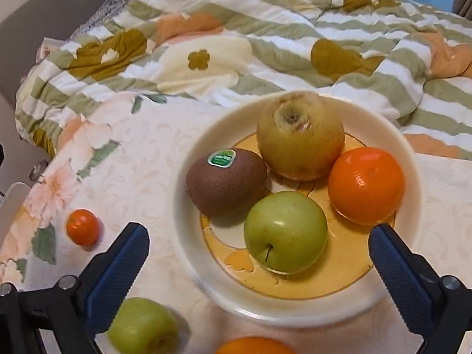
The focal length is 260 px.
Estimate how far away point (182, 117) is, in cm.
30.5
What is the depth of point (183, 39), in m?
0.738
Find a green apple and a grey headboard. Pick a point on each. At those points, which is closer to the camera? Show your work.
Green apple: pixel (286, 225), depth ≈ 14.8 cm
Grey headboard: pixel (53, 13), depth ≈ 83.4 cm
Comparison: 14.8 < 83.4
Closer: green apple
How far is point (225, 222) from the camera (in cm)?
20.8
